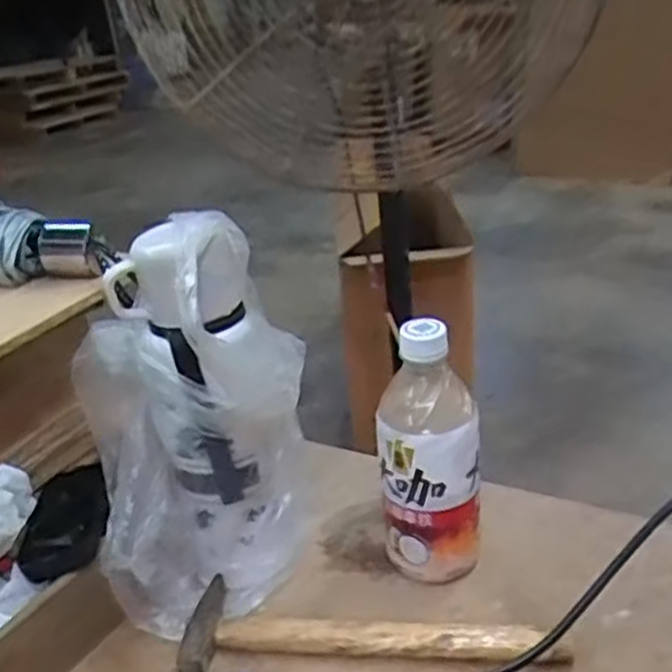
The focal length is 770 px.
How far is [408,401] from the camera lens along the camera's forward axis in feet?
1.69

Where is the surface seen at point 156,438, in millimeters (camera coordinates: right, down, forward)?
(-121, 69, 521)

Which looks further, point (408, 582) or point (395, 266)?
point (395, 266)

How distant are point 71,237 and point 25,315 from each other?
69 millimetres

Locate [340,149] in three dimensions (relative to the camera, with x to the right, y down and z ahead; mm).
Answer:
(5, -236, 985)

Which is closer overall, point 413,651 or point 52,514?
point 413,651

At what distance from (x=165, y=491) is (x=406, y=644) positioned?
187 millimetres

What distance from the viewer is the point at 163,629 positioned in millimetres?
520

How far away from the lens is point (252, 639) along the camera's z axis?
0.50 meters

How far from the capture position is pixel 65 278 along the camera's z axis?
0.58 metres

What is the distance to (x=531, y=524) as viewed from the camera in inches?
23.08

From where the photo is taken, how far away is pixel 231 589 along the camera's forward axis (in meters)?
0.55

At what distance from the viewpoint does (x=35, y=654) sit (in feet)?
1.56

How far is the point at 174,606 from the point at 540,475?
1.24 meters

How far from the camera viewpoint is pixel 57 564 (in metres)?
0.50

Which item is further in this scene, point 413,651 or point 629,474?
point 629,474

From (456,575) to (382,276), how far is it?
660mm

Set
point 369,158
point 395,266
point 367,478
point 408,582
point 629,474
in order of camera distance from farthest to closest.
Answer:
point 629,474 → point 395,266 → point 369,158 → point 367,478 → point 408,582

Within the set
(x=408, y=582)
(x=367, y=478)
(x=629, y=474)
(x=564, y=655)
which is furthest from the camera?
(x=629, y=474)

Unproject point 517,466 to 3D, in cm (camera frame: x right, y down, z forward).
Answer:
(38.6, 27.7, 164.9)

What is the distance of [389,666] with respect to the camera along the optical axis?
1.601 ft

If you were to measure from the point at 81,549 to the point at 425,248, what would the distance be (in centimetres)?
92.7

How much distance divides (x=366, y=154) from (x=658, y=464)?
110.7 cm
